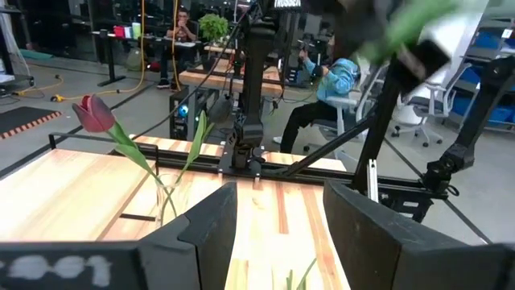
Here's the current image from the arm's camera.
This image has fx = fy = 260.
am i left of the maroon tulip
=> Nope.
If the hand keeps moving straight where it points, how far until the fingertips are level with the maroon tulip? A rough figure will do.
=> 0.21 meters.
